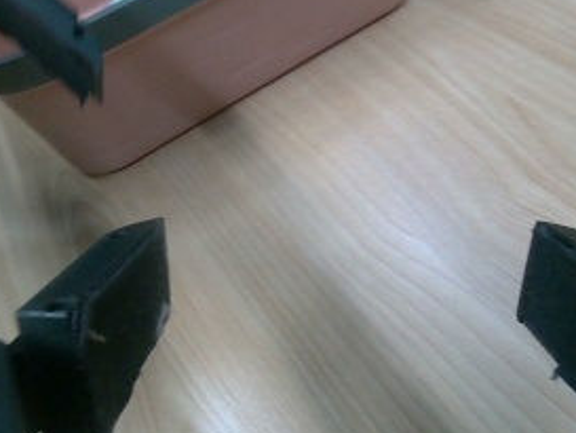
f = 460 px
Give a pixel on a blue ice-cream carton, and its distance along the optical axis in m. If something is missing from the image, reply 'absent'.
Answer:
absent
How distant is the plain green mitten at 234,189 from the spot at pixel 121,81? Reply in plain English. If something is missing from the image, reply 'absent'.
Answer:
absent
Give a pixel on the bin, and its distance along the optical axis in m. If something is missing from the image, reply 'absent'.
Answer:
254,45, 0.257 m
